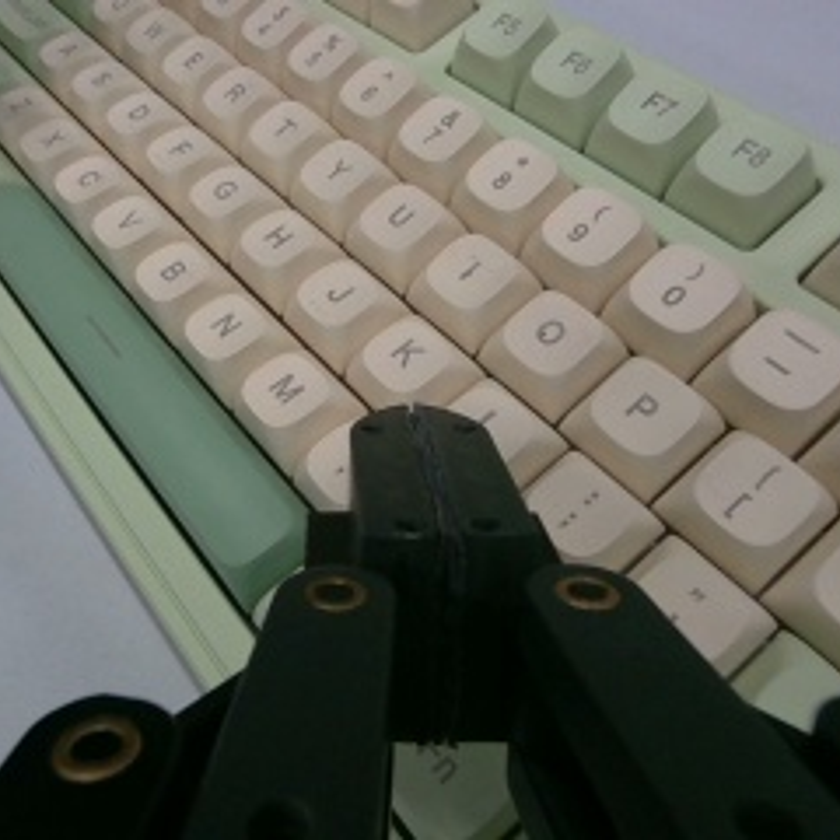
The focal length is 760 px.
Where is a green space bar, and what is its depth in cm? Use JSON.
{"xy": [236, 505], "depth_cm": 12.1}
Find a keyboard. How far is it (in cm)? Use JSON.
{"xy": [281, 215], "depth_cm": 14.9}
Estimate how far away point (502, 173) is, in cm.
13.8
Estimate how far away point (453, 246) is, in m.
0.135
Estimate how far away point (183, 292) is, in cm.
14.3
